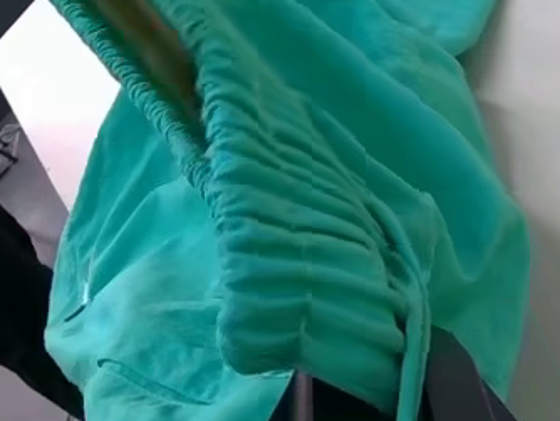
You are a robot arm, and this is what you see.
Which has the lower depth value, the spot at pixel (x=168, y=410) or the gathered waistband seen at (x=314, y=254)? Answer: The closer one is the gathered waistband seen at (x=314, y=254).
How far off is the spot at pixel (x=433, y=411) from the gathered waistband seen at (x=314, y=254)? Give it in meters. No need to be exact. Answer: Around 0.02 meters, point to point.
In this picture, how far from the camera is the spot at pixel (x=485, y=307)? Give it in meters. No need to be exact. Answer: The depth is 0.13 meters.
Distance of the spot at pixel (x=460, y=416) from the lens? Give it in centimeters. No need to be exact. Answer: The depth is 6 centimeters.
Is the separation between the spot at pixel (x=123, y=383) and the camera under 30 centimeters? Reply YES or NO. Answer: YES.
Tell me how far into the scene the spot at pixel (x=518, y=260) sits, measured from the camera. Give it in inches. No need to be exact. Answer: The depth is 6 inches.
